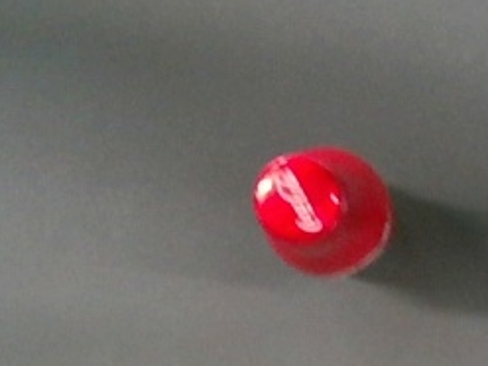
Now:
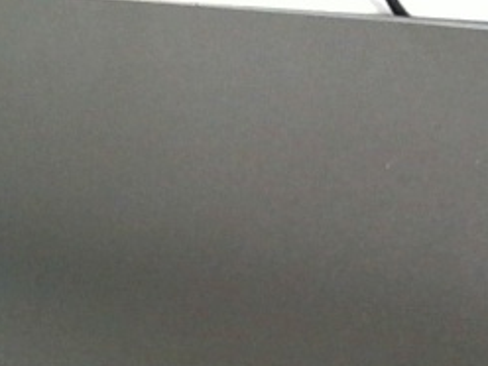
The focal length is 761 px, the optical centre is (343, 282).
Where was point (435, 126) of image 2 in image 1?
out of view
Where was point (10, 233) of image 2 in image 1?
[82, 21]
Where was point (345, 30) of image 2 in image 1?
out of view
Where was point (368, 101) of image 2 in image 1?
out of view
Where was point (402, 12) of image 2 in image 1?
out of view
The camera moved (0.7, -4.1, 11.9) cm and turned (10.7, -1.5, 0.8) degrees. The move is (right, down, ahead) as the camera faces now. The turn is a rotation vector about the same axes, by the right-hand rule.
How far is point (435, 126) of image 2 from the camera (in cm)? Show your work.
Match in image 1: out of view, so can't triangulate
Estimated depth ≈ 31.0 cm
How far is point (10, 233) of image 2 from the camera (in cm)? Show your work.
Match in image 1: (82, 21)
Lens distortion: small
Without the rotation = (82, 21) rotated by (-10.7, 1.5, -0.8) degrees = (112, 177)
Disparity in x = 112 - 10 = 102 px
Pixels from centre = 112 - 343 = -231 px
Depth = (focal length · move right - pixels from centre · move ahead) / disparity = (761 · 0.7 - (-231) · 11.9) / 102 = (532.7 - (-2748.9)) / 102 = 3281.6 / 102 = 32.2 cm
